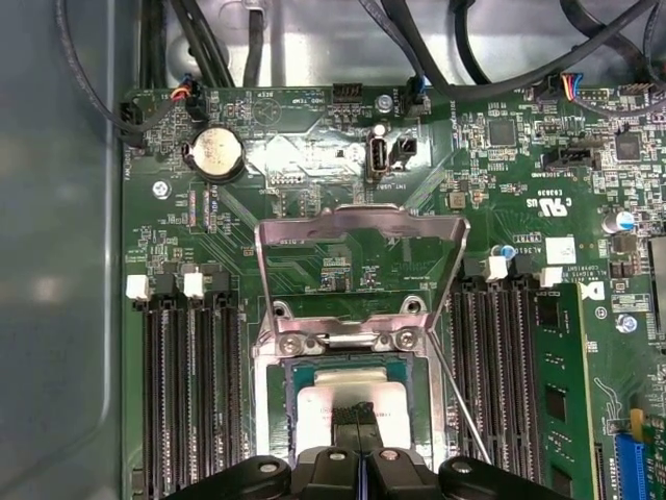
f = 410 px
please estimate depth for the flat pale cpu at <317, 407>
Approx. 15.8 centimetres
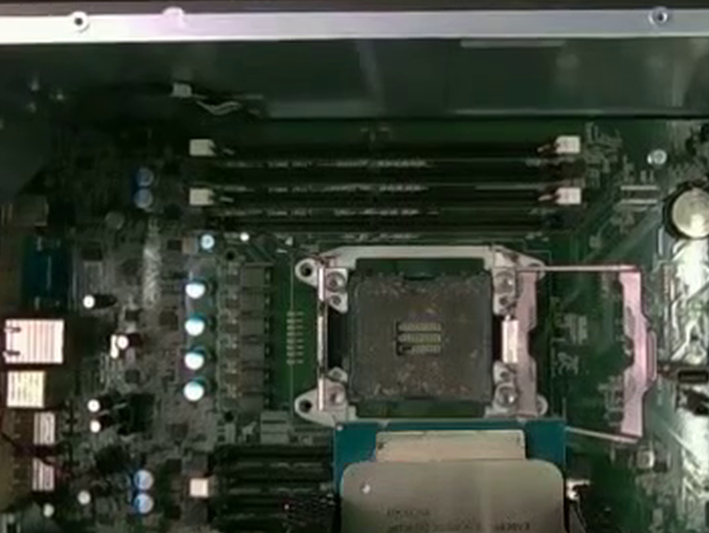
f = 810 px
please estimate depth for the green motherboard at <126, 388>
Approx. 34.3 centimetres
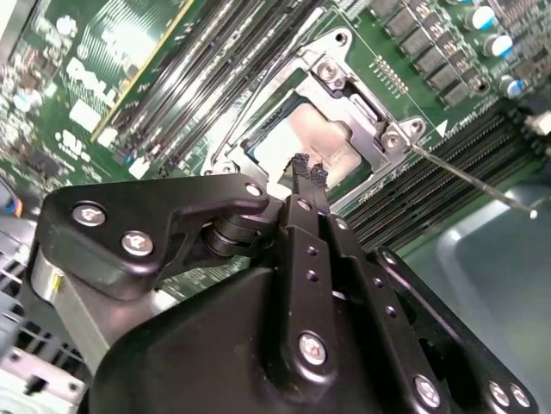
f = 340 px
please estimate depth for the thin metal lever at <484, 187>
Approx. 12.2 centimetres
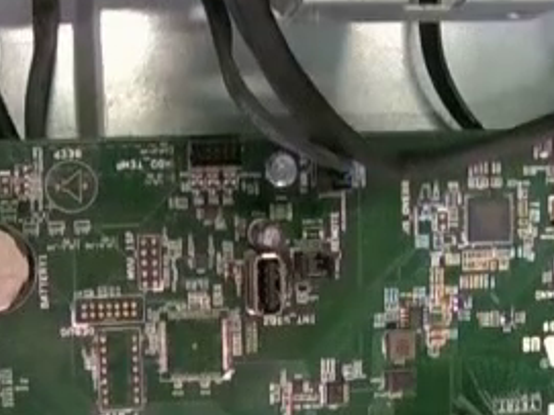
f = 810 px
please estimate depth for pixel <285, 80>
Approx. 14.3 centimetres
